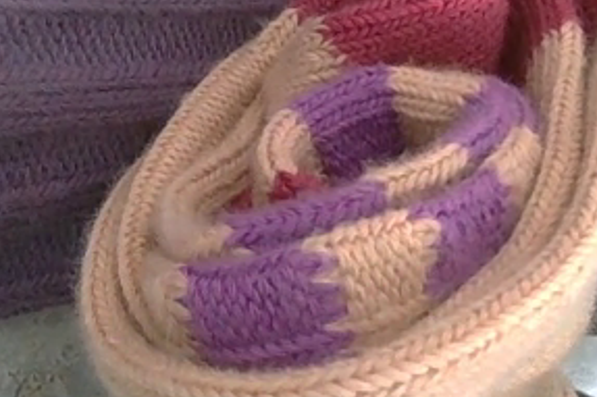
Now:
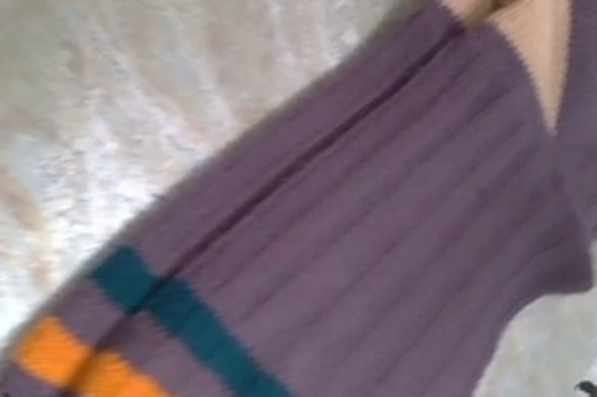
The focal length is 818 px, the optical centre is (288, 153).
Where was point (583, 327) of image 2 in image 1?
hidden
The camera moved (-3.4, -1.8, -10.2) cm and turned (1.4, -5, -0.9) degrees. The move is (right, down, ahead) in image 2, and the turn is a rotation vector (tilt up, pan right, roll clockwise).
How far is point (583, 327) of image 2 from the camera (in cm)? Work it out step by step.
In image 1: hidden, so can't triangulate
Depth by eye ≈ 26.2 cm
